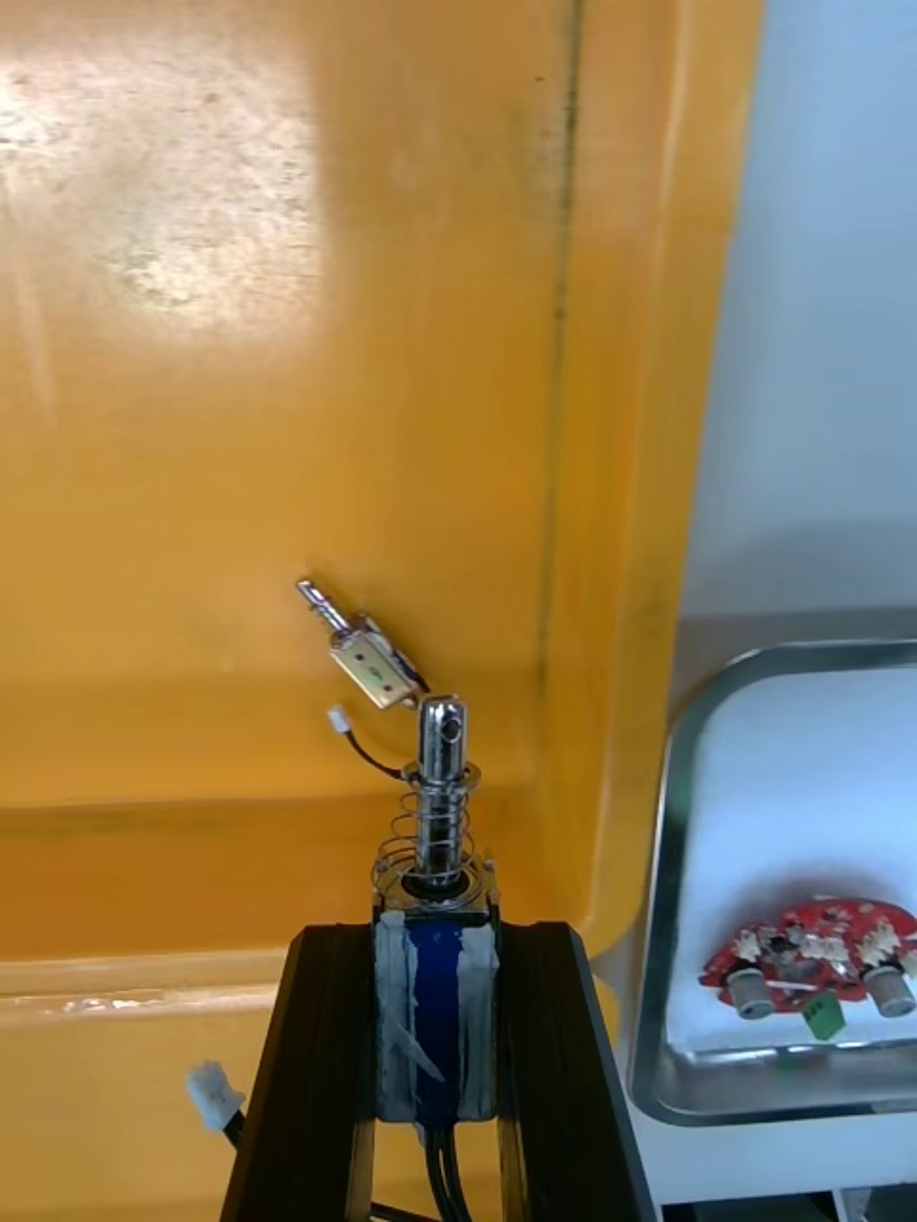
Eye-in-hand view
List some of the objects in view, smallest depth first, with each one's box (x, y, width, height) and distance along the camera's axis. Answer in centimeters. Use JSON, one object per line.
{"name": "yellow plastic bin", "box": [0, 0, 758, 1222], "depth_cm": 21.6}
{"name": "red circuit board", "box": [699, 897, 218, 115], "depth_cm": 31.2}
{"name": "metal tray", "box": [630, 640, 287, 487], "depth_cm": 34.5}

